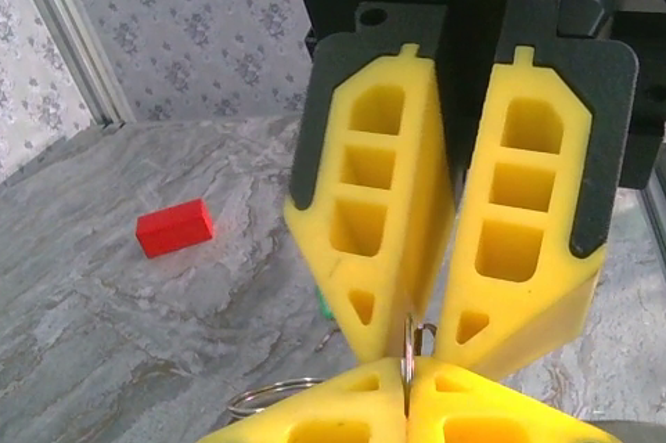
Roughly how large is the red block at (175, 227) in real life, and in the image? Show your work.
Real size ≈ 6.3 cm
Edge pixels: (138, 239), (210, 217)
Size in the image = sqrt((210 - 138)^2 + (239 - 217)^2) = 75 px
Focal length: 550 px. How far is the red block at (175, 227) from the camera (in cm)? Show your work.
Distance = focal length * real size / size in the image = 550 * 6.3 / 75 = 46.2 cm
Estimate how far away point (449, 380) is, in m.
0.081
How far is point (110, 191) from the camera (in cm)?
60.4
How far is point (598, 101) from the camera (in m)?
0.097
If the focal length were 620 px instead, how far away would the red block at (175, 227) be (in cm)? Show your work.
Distance = focal length * real size / size in the image = 620 * 6.3 / 75 = 52.1 cm
